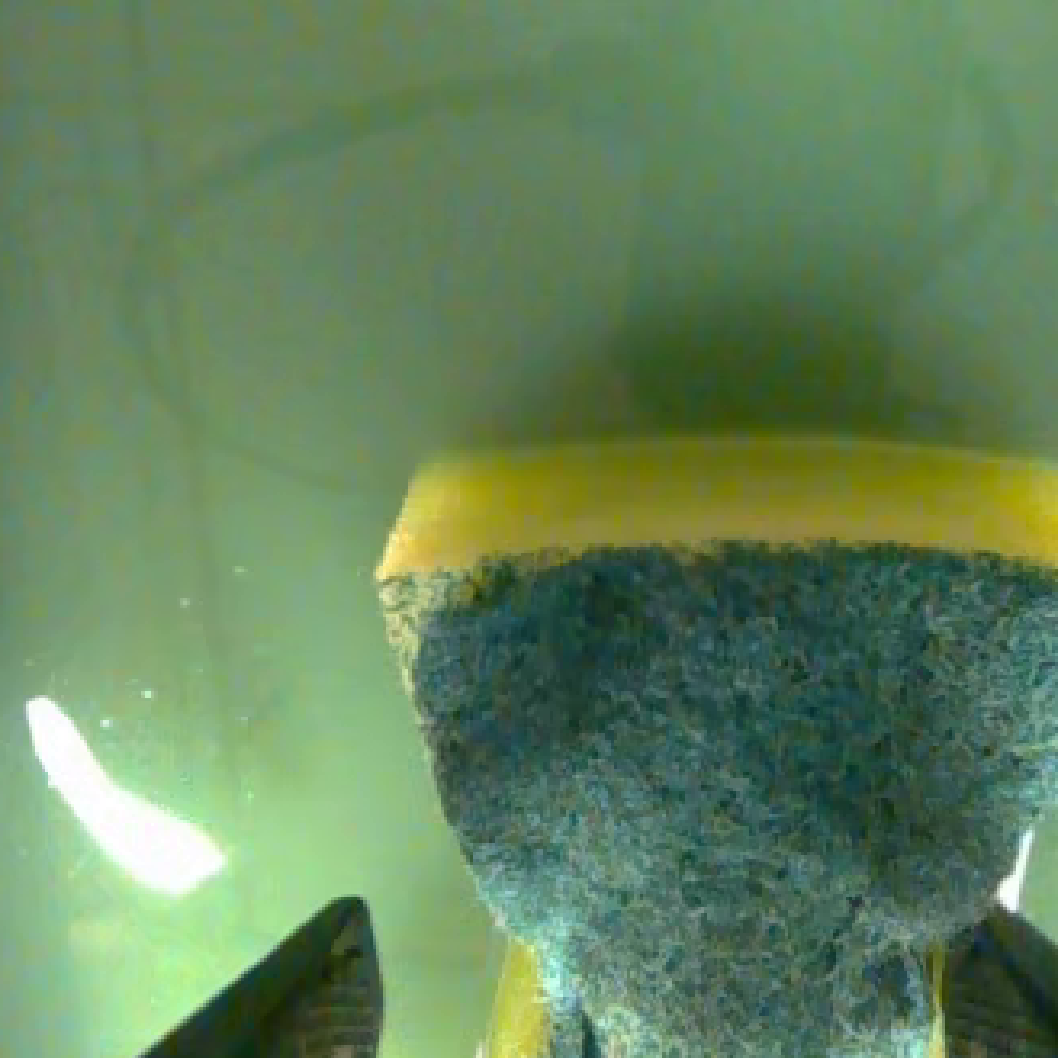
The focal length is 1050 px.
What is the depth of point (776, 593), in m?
0.074
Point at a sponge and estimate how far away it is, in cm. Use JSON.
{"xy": [747, 641], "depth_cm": 7.6}
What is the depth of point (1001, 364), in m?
0.088
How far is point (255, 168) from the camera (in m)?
0.086
